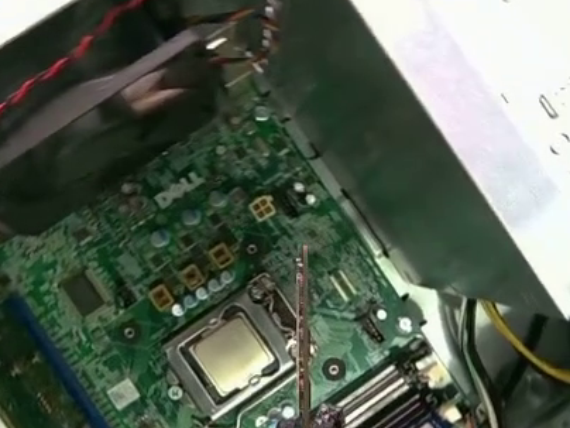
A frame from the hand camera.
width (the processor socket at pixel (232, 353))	0.058m
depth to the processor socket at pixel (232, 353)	0.280m
